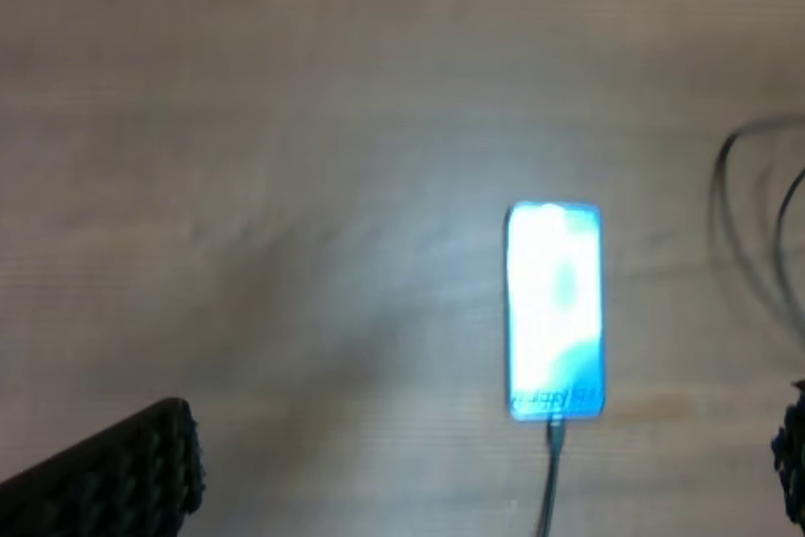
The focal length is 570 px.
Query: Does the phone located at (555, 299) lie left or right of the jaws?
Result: Right
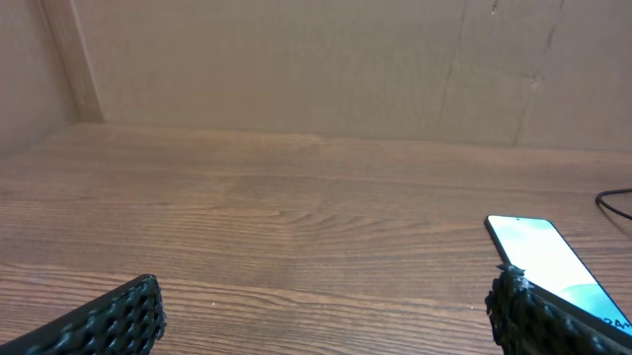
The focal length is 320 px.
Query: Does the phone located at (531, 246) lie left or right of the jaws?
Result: Right
